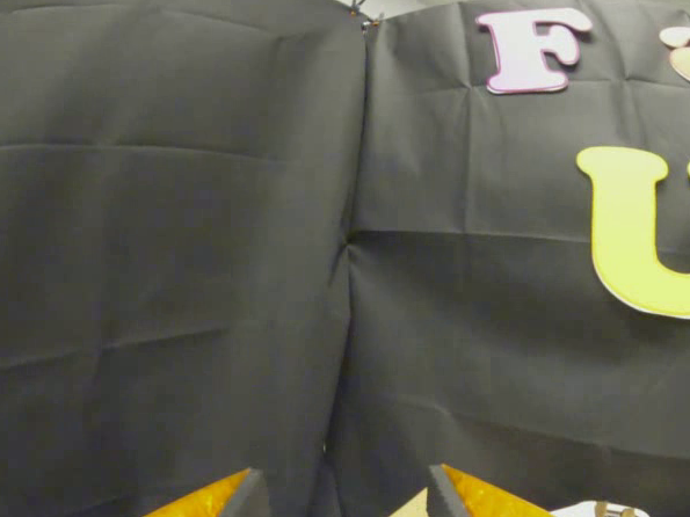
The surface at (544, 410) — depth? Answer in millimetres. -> 574 millimetres
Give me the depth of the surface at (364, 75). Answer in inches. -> 36.2 inches
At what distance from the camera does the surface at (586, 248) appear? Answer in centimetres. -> 56.5 centimetres
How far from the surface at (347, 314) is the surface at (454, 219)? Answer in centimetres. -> 36.3 centimetres
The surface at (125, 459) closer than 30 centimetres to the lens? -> No
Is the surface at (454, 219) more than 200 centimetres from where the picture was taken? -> No
